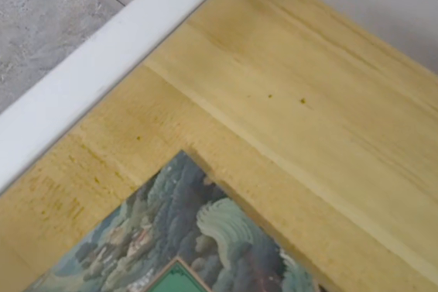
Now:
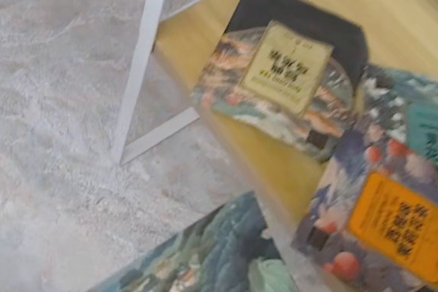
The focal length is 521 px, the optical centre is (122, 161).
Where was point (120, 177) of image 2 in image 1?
out of view
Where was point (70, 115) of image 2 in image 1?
out of view
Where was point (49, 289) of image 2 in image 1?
out of view
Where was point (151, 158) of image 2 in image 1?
out of view
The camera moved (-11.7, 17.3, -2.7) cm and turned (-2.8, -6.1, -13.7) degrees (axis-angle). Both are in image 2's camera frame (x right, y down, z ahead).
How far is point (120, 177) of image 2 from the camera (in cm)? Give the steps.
Match in image 1: out of view, so can't triangulate
Estimated depth ≈ 43.6 cm
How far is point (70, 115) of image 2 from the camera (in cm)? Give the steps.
Match in image 1: out of view, so can't triangulate
Estimated depth ≈ 45.6 cm
